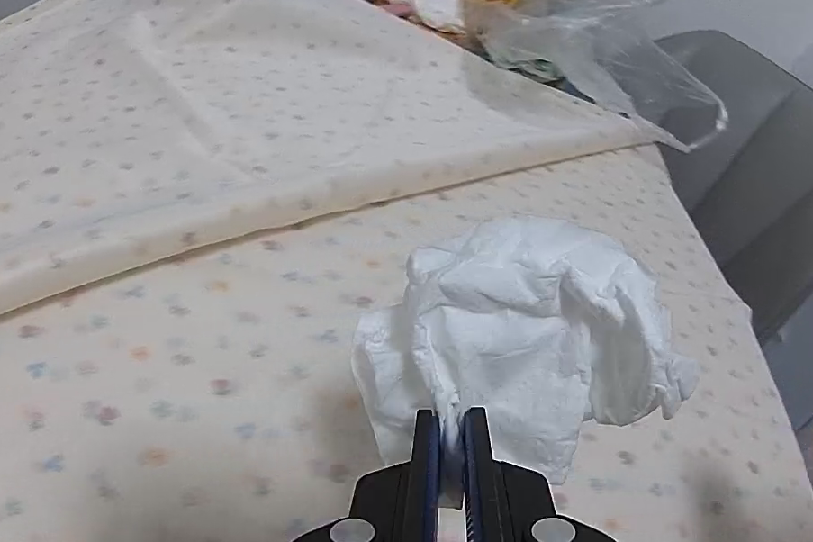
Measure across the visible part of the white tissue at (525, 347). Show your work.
Actual span ≈ 7.3 cm
Edge pixels: (371, 423), (655, 284)
Span in pixels = √((655 − 371)² + (423 − 284)²) = 316 px
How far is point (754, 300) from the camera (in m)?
0.649
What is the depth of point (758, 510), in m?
0.236
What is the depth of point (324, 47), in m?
0.457
